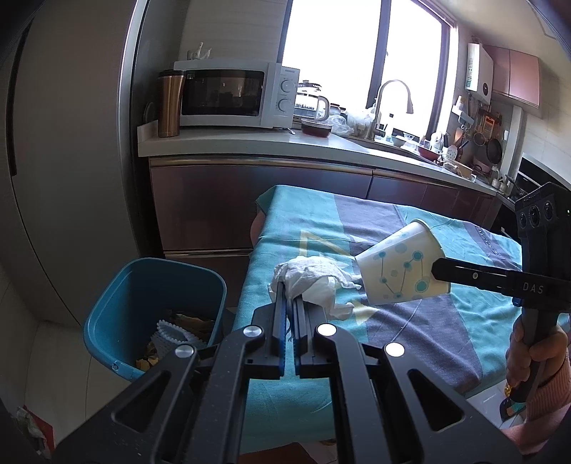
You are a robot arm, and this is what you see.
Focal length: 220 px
In terms of distance from the camera, does the copper tumbler seen at <170, 104> exceed the blue trash bin seen at <153, 311>?
=> yes
Quick check: how far is point <130, 151> from the kitchen counter seen at <250, 146>, in centimeters? Digits only.
=> 33.3
What's the distance from my viewpoint to point <228, 93>, in centimeters? Digits only.
=> 61.7
Let me know the depth of the cup seen at <400, 270>. (in centimeters) Digits only.
=> 17.3
The crumpled white tissue seen at <314, 280> or the microwave seen at <232, 95>, which one's closer?
=> crumpled white tissue
Give the depth of point <237, 267> relative to the camera. (in centimeters) Digits only.
=> 77.9
